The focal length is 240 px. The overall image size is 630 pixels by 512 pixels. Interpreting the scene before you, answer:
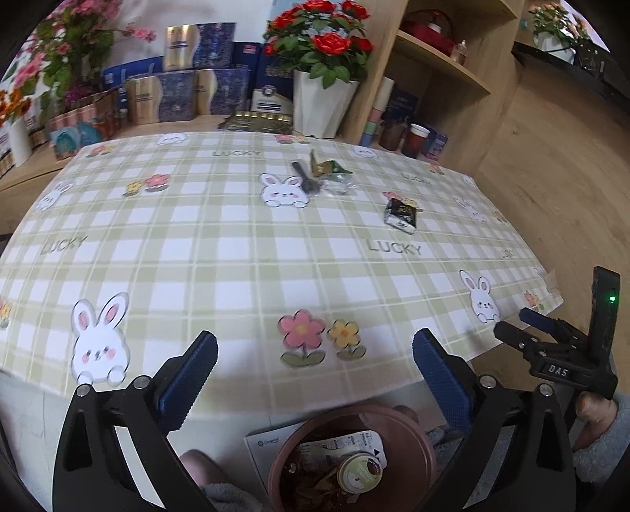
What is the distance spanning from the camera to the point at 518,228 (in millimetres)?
597

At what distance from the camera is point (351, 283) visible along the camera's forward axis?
0.264m

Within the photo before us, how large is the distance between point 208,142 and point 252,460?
2.348 feet

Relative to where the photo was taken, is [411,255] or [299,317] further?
[411,255]

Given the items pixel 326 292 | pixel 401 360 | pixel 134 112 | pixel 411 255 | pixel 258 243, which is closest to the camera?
pixel 401 360

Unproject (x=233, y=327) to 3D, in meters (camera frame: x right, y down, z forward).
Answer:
(-0.070, 0.058, 0.200)

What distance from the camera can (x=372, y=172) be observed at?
48.3 cm

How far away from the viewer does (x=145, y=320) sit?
0.585 feet

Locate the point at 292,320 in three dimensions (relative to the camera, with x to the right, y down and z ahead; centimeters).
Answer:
(-1.9, 5.4, 22.0)

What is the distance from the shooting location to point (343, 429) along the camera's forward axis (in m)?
0.408

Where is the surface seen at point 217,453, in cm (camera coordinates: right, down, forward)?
(-24.5, 49.5, 44.1)

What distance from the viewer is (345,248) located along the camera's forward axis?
0.989 feet

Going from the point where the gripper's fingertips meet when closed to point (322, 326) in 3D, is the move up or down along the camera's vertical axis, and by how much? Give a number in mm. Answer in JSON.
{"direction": "down", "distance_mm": 26}

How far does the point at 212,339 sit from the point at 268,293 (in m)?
0.132

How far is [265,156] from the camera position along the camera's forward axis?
16.72 inches

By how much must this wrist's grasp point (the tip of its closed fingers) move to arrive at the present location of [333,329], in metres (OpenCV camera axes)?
(0.019, 0.029, 0.092)

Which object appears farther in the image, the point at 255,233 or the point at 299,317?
the point at 255,233

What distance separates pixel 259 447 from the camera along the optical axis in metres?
0.433

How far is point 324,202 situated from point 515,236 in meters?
0.591

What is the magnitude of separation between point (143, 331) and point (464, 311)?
0.370m

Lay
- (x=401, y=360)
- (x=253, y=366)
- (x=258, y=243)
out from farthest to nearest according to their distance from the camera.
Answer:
(x=258, y=243) > (x=401, y=360) > (x=253, y=366)

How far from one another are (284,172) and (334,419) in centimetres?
40.9

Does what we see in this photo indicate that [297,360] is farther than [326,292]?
No

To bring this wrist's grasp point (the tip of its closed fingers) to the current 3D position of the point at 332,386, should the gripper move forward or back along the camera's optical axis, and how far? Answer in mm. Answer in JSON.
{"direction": "forward", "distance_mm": 55}

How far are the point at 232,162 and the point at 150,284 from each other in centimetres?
27.1

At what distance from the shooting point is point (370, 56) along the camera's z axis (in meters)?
0.464

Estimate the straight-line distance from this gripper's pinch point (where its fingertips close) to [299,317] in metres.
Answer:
0.094
